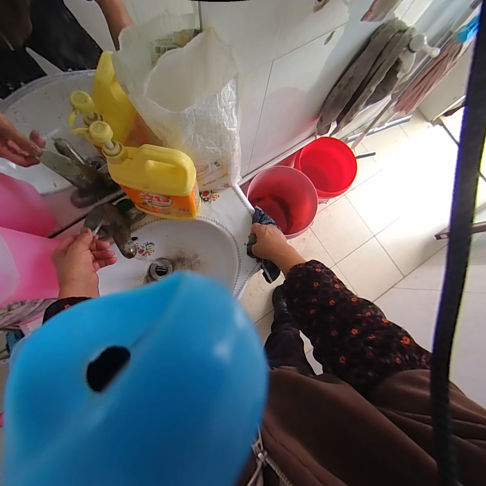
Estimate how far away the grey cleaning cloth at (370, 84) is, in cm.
72.4
